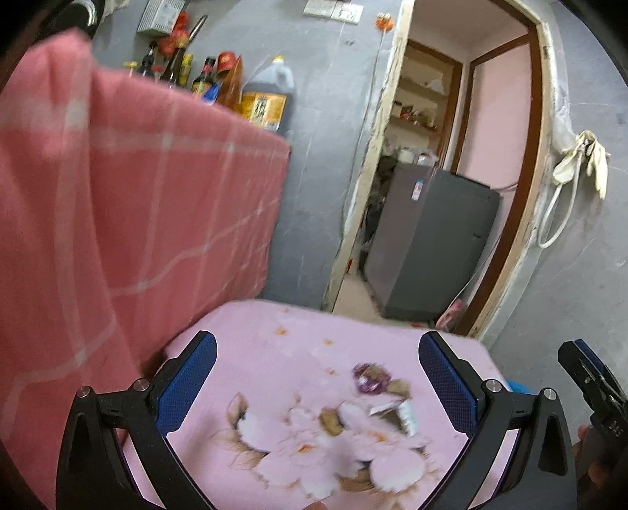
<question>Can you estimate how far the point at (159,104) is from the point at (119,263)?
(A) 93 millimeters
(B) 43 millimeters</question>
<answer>(A)</answer>
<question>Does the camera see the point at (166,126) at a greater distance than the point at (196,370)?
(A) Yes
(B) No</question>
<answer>(A)</answer>
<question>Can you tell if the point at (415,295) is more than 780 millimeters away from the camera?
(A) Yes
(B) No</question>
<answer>(A)</answer>
